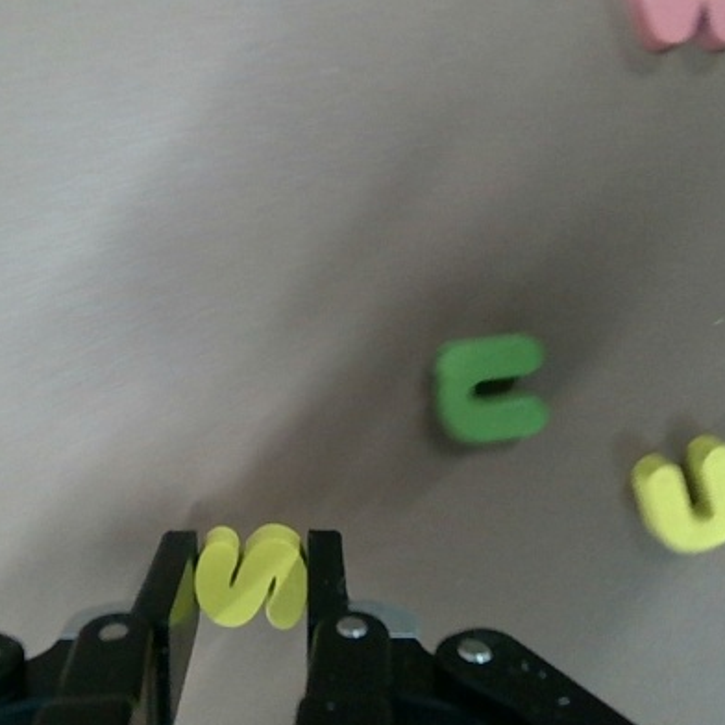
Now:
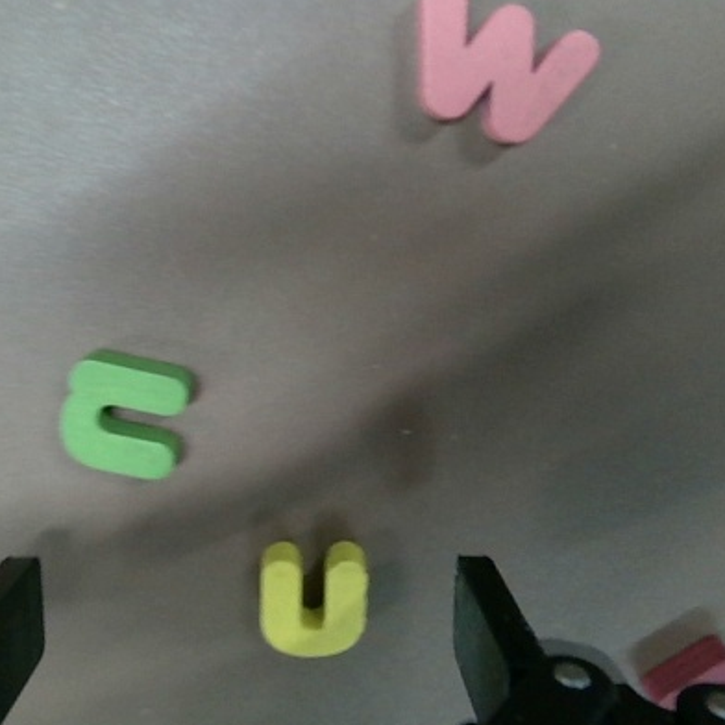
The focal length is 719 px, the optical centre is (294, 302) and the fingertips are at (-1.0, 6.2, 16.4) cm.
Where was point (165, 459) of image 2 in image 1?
[538, 412]
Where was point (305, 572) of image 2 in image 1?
[682, 474]
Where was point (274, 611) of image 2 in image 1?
[668, 516]
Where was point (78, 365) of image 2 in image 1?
[444, 356]
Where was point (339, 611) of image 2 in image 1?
[724, 496]
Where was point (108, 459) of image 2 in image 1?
[493, 428]
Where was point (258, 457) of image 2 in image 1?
[604, 386]
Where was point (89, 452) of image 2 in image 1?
[475, 427]
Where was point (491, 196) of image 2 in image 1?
out of view
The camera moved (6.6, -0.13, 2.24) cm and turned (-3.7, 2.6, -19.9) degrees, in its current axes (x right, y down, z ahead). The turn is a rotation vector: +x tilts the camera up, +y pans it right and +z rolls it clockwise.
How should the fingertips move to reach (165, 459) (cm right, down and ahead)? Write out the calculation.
Same point in image 1: (538, 412)
Lens distortion: small
Without the rotation = (538, 412) rotated by (3.7, -2.6, 19.9) degrees = (458, 434)
Shift in x = 458 - 165 = 293 px
Pixels from centre = 458 - 294 = 164 px
Depth = (focal length * move right - pixels from centre * move ahead) / shift = (719 * 6.6 - 164 * 2.24) / 293 = (4745.4 - 367.36) / 293 = 4378.04 / 293 = 14.9 cm
Right of the camera = (x - centre x) * depth / focal length = (165 - 294) * 14.9 / 719 = -2.7 cm
Down from the camera = (y - centre y) * depth / focal length = (459 - 302) * 14.9 / 719 = 3.3 cm
From the fingertips = (right, down, depth) - fingertips = (-2.7, 3.3, 14.9) - (-1.0, 6.2, 16.4) = (-1.7, -2.9, -1.5) cm
Would the fingertips close on that exact spot? no
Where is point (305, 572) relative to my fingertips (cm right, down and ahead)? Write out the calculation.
Same point in image 1: (682, 474)
Lens distortion: small
Without the rotation = (682, 474) rotated by (3.7, -2.6, 19.9) degrees = (565, 534)
Shift in x = 565 - 305 = 260 px
Pixels from centre = 565 - 294 = 271 px
Depth = (focal length * move right - pixels from centre * move ahead) / shift = (719 * 6.6 - 271 * 2.24) / 260 = (4745.4 - 607.04) / 260 = 4138.36 / 260 = 15.9 cm
Right of the camera = (x - centre x) * depth / focal length = (305 - 294) * 15.9 / 719 = 0.2 cm
Down from the camera = (y - centre y) * depth / focal length = (572 - 302) * 15.9 / 719 = 6.0 cm
From the fingertips = (right, down, depth) - fingertips = (0.2, 6.0, 15.9) - (-1.0, 6.2, 16.4) = (1.2, -0.2, -0.5) cm
Would the fingertips close on that exact spot? yes
